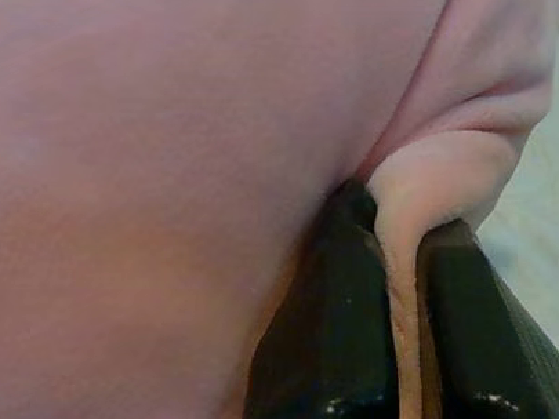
(1) Estimate, in the real 3D scene, the distance from point <262, 69> to point <342, 110>.
Solution: 0.7 inches
(2) How far is point <421, 134> from me, looking through this camera?
Solution: 4.0 inches
(3) i need the depth for point <342, 110>
Solution: 3.6 inches
(4) Under 6.3 inches from the camera, point <196, 46>?
Solution: yes
(5) Point <262, 69> is how far from the camera?
Solution: 3.2 inches
